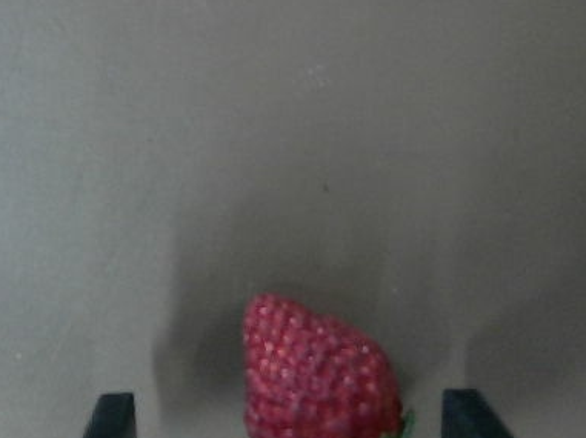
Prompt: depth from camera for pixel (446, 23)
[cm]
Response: 13.8 centimetres

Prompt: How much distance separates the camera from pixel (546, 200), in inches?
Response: 5.9 inches

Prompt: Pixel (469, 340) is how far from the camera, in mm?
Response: 160 millimetres

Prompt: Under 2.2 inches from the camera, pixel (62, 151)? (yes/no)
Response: no

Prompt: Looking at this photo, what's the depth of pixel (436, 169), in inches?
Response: 5.8 inches

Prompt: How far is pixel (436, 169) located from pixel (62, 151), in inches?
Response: 3.0 inches

